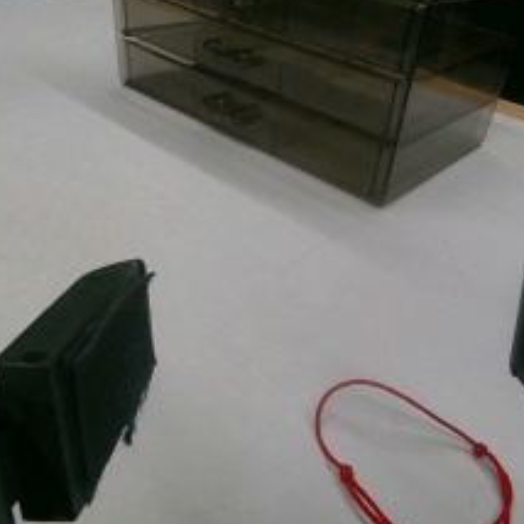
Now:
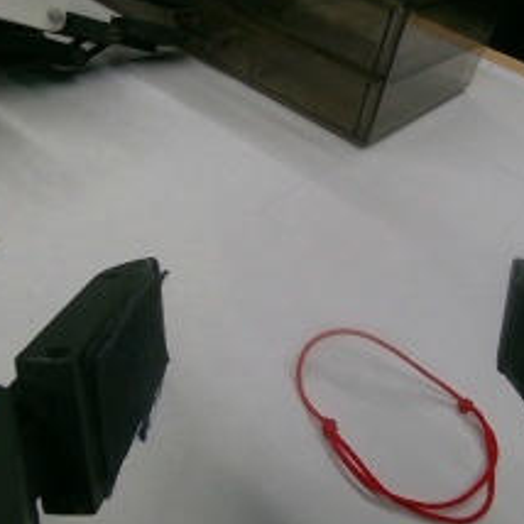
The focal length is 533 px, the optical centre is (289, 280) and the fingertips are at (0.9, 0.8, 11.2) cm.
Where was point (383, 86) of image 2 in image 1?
[394, 151]
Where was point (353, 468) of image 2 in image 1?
[369, 512]
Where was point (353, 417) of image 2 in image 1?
[370, 463]
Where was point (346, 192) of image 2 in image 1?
[364, 250]
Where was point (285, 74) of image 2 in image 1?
[305, 144]
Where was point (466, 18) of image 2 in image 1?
[486, 72]
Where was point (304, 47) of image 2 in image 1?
[321, 120]
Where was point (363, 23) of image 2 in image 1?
[373, 94]
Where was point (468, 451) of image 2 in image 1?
[484, 494]
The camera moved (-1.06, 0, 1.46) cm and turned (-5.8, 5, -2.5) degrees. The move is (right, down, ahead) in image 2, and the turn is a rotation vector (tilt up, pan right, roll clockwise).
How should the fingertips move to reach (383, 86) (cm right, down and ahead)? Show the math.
In image 1: (394, 151)
Lens distortion: small
Without the rotation = (394, 151) rotated by (5.8, -5, 2.5) degrees = (356, 98)
Parallax in x = 356 - 383 = -27 px
Pixels from centre = 356 - 289 = 67 px
Depth = (focal length * move right - pixels from centre * move ahead) / parallax = (533 * (-1.06) - 67 * 1.46) / (-27) = (-564.98 - 97.82) / (-27) = -662.8 / (-27) = 24.5 cm
Right of the camera = (x - centre x) * depth / focal length = (383 - 289) * 24.5 / 533 = 4.3 cm
Down from the camera = (y - centre y) * depth / focal length = (86 - 280) * 24.5 / 533 = -8.9 cm
From the fingertips = (right, down, depth) - fingertips = (4.3, -8.9, 24.5) - (0.9, 0.8, 11.2) = (3.4, -9.7, 13.3) cm
Between the fingers? no
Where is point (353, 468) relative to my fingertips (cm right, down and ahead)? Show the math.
In image 1: (369, 512)
Lens distortion: small
Without the rotation = (369, 512) rotated by (5.8, -5, 2.5) degrees = (311, 451)
Parallax in x = 311 - 353 = -42 px
Pixels from centre = 311 - 289 = 22 px
Depth = (focal length * move right - pixels from centre * move ahead) / parallax = (533 * (-1.06) - 22 * 1.46) / (-42) = (-564.98 - 32.12) / (-42) = -597.1 / (-42) = 14.2 cm
Right of the camera = (x - centre x) * depth / focal length = (353 - 289) * 14.2 / 533 = 1.7 cm
Down from the camera = (y - centre y) * depth / focal length = (468 - 280) * 14.2 / 533 = 5.0 cm
From the fingertips = (right, down, depth) - fingertips = (1.7, 5.0, 14.2) - (0.9, 0.8, 11.2) = (0.8, 4.2, 3.0) cm
Between the fingers? no
